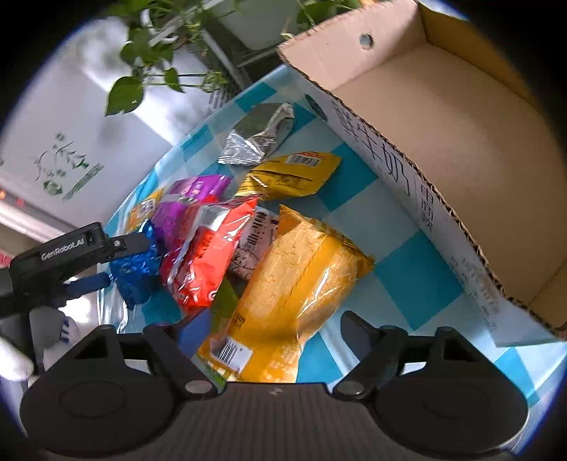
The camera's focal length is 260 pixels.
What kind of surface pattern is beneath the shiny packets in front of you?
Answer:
Blue and white stripes
How far apart, point to point, are the gold packet @ 291,173 and the large yellow bag @ 301,277 (inches)? A rough figure will do. Number only.
Answer:
4
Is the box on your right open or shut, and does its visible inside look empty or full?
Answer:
It is open, and the part of its inside that shows looks empty.
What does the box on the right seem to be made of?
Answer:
Cardboard
